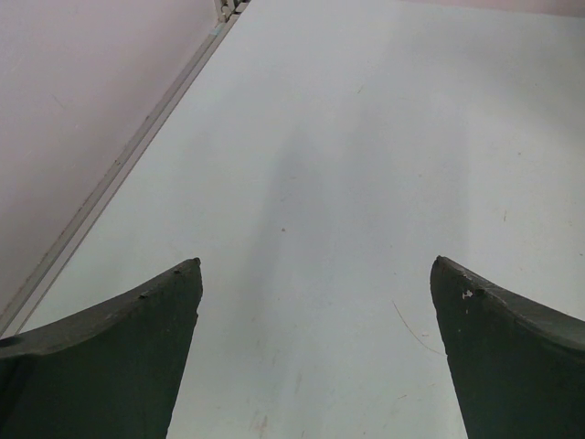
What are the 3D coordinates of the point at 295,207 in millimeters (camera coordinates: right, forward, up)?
(3, 298, 9)

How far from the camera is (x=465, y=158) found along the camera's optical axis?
0.31 m

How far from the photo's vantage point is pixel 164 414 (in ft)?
0.38

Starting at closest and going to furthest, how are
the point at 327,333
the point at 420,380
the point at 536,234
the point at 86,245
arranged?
the point at 420,380 → the point at 327,333 → the point at 536,234 → the point at 86,245

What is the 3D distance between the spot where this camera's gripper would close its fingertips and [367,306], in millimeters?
112

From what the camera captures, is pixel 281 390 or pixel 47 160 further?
pixel 47 160

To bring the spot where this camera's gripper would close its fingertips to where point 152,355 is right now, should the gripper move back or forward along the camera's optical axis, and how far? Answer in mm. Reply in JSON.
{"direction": "back", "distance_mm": 41}

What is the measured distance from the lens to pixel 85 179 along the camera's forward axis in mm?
379

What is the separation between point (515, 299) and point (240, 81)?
348 millimetres

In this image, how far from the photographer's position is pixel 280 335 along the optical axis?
0.24 m

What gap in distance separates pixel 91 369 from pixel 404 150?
28.5 centimetres

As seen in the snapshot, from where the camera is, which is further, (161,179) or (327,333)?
(161,179)

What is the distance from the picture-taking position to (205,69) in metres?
0.41

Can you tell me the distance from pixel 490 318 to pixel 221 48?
0.41 meters

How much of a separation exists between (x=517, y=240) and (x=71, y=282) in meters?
0.31

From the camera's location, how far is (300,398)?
22.2 cm

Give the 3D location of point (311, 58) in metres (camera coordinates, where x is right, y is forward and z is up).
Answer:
(0.020, 0.400, 0.164)

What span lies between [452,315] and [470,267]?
0.485 ft

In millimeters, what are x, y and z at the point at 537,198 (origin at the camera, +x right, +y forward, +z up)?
(182, 279, 16)

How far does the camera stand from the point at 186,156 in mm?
339

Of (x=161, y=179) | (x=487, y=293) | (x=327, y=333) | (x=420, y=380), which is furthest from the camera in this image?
(x=161, y=179)

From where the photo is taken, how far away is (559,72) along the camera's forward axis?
35.2cm

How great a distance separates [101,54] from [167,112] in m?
0.07

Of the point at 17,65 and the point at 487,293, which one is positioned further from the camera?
the point at 17,65

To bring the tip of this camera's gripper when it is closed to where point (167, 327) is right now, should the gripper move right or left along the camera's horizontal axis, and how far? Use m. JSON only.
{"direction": "left", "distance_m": 0.045}

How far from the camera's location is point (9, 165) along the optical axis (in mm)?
309

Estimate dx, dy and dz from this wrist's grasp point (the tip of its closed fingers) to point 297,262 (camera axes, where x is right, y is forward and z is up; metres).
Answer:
(-0.005, 0.122, -0.011)
